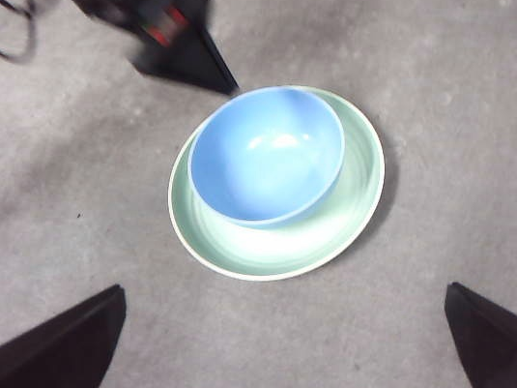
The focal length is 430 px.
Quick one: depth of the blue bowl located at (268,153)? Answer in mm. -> Roughly 434 millimetres.
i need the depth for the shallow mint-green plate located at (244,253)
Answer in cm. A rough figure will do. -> Roughly 39 centimetres.
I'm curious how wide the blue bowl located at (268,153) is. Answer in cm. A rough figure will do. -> Roughly 13 centimetres.
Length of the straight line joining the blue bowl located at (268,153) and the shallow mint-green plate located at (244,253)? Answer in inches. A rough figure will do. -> Roughly 4 inches.
